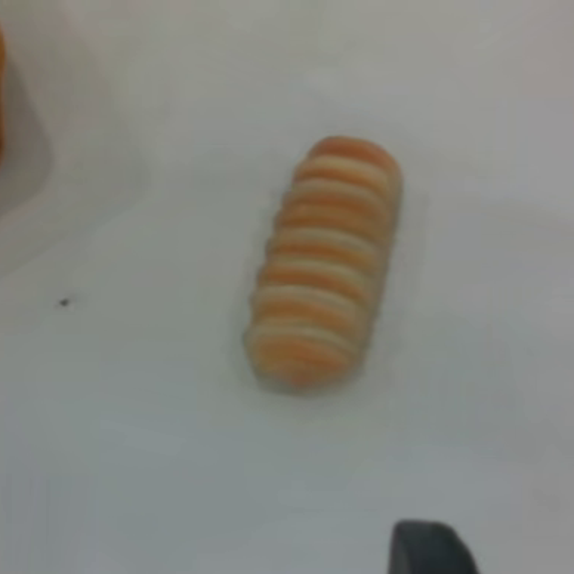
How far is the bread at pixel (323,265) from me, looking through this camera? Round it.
approximately 45 cm
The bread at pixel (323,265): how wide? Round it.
approximately 6 cm
